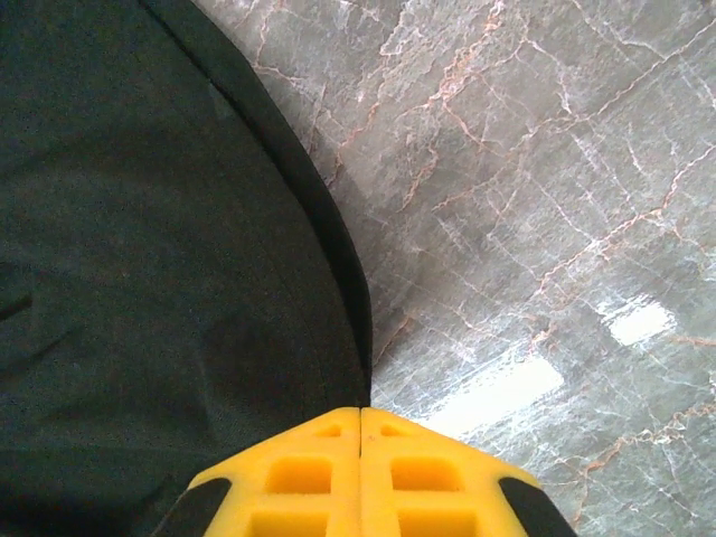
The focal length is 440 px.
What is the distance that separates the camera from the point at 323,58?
0.140m

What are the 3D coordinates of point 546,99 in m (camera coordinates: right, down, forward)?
(0.056, -0.050, 0.131)

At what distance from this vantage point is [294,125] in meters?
0.146

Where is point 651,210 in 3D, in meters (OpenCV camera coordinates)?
(0.089, -0.017, 0.133)

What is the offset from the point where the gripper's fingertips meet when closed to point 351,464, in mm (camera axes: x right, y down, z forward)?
(-2, -4, -26)

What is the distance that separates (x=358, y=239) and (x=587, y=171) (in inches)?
2.97

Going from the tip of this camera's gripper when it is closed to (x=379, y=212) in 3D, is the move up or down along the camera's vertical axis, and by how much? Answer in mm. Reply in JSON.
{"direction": "up", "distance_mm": 53}

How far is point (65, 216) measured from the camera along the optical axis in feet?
0.520

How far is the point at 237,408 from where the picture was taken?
0.540 feet

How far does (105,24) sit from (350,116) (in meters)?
0.090

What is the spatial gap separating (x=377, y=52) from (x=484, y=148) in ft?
0.148

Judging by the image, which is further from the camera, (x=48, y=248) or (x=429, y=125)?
(x=48, y=248)

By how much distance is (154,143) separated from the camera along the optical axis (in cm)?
15.2

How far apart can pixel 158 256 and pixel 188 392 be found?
0.177 ft

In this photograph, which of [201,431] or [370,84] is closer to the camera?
[370,84]

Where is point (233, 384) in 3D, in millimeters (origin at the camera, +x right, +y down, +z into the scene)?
(-49, 45, 164)

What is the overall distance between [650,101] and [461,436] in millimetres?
125

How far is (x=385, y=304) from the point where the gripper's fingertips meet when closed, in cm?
6.5

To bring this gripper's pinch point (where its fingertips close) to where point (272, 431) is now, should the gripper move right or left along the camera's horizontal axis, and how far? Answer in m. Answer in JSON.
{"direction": "left", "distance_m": 0.034}

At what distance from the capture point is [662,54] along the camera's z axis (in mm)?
124

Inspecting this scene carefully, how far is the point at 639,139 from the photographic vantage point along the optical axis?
129 millimetres

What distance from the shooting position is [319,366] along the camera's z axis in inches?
6.11

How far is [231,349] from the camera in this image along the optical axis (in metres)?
0.163

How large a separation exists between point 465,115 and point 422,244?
4.3cm

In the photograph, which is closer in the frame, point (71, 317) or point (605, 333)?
point (605, 333)
